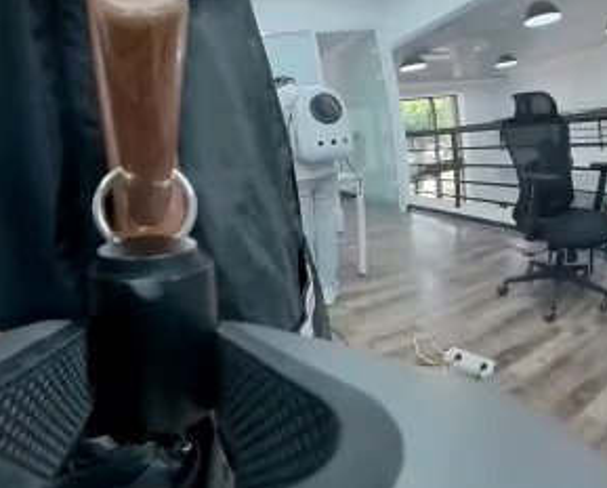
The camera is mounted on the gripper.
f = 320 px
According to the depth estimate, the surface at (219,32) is 141 mm from the camera.
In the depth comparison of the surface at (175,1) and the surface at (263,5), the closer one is the surface at (175,1).
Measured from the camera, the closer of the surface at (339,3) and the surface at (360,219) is the surface at (360,219).
